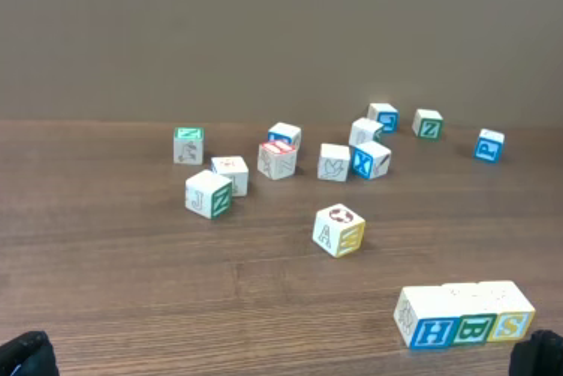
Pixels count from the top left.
- Distance of the W-marked cube seen at (277, 153) from the gripper fingertips? Answer in inches. Tell me briefly.
- It's 16.2 inches.
